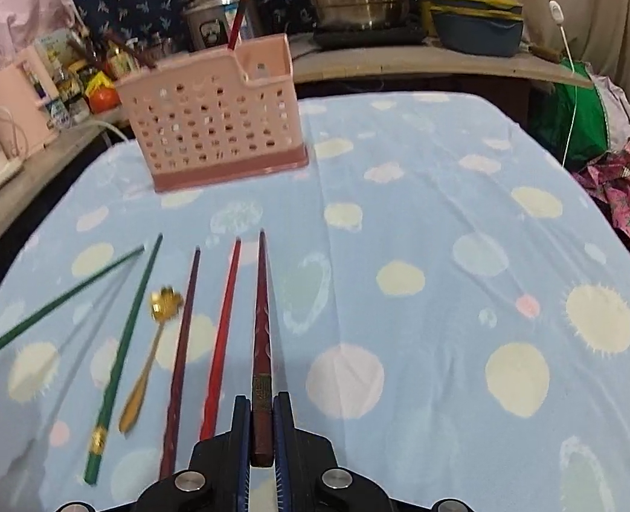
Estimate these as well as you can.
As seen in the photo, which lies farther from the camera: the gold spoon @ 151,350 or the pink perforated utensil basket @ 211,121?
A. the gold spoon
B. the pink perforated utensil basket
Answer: B. the pink perforated utensil basket
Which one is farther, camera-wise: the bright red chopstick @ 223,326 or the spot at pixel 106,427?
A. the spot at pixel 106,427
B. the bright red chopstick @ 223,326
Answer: B. the bright red chopstick @ 223,326
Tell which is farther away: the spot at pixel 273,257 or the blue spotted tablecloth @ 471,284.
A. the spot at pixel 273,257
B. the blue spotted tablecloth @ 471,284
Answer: A. the spot at pixel 273,257
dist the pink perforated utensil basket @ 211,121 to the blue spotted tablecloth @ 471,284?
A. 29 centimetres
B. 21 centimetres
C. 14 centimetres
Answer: A. 29 centimetres
